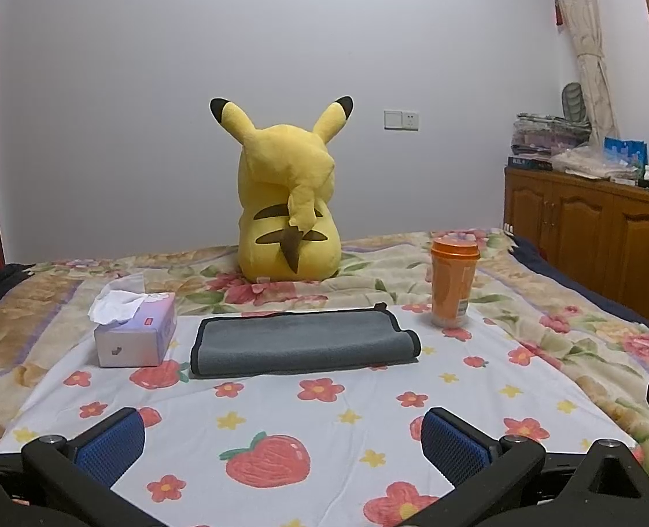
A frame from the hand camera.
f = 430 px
[INFO] the pale wall at (x=177, y=85) camera distance: 1.7 m
[INFO] range to the bed at (x=571, y=328): 0.7 m
[INFO] the spot at (x=398, y=34)/the spot at (x=320, y=516) closer to camera: The spot at (x=320, y=516)
[INFO] the spot at (x=534, y=89) distance to camera: 1.9 m
[INFO] the spot at (x=594, y=263) distance to camera: 1.5 m
[INFO] viewer distance to the spot at (x=587, y=103): 1.6 m
